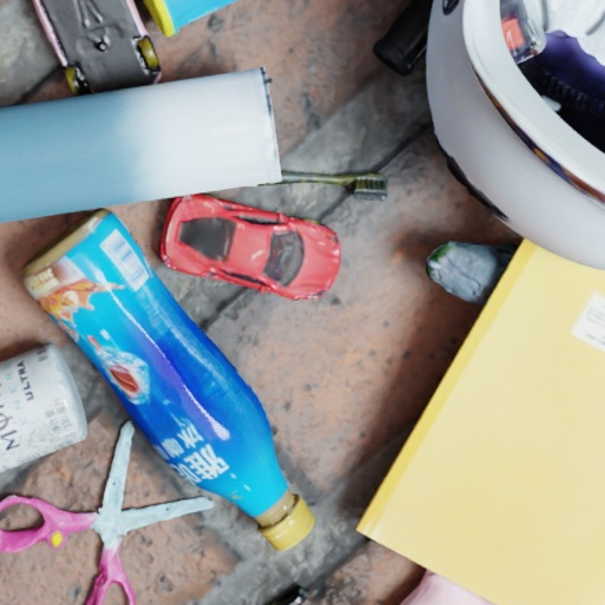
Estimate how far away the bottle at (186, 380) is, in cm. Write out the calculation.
Endpoints: (61, 239), (296, 543)
Real span ≈ 21.7 cm
Apparent span = √((296 − 61)² + (543 − 239)²) = 384 px
Focal length ≈ 1270 px
Depth = focal length × real span / apparent span = 1270 × 21.7 / 384 = 71.8 cm
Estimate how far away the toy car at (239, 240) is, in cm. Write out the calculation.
Endpoints: (163, 226), (340, 269)
Real span ≈ 10.5 cm
Apparent span = √((340 − 163)² + (269 − 226)²) = 182 px
Depth = focal length × real span / apparent span = 1270 × 10.5 / 182 = 73.3 cm
